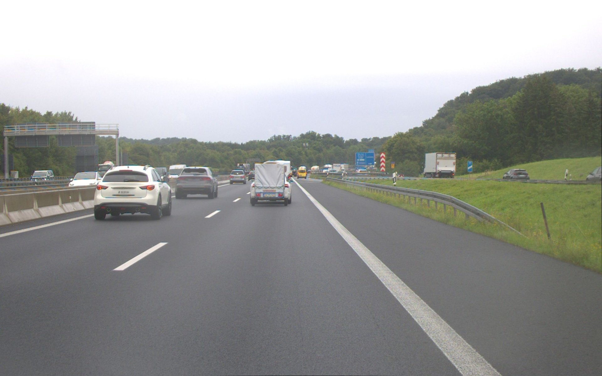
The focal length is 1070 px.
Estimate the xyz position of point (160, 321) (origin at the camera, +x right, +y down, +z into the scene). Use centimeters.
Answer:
(-139, 136, 1073)

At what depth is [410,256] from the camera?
62.3 ft

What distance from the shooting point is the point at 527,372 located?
8.10 metres

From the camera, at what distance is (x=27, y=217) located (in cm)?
2932

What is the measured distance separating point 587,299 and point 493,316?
2127 millimetres

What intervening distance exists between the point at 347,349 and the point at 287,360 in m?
0.84

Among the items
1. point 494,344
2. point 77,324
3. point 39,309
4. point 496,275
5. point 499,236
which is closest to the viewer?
point 494,344

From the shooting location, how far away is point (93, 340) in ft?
31.2

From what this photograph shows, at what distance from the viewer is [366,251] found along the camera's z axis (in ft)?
65.7

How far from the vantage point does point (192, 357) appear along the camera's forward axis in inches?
342

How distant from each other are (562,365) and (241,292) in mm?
5748

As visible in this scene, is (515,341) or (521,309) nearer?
(515,341)

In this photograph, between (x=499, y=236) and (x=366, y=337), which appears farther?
(x=499, y=236)

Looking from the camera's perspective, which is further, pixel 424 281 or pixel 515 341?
pixel 424 281

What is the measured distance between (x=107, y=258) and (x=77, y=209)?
1795 cm

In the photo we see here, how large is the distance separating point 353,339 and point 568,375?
2267 millimetres

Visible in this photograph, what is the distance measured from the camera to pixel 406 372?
824cm

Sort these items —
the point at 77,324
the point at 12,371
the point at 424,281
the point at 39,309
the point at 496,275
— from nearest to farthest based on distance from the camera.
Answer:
the point at 12,371, the point at 77,324, the point at 39,309, the point at 424,281, the point at 496,275

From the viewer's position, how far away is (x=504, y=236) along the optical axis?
79.9 feet

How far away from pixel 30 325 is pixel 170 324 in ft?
4.45

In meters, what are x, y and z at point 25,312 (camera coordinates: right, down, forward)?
(-2.94, 1.37, 11.54)

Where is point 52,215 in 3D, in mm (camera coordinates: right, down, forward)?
(-7417, 929, 32275)

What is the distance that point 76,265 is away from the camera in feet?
55.7
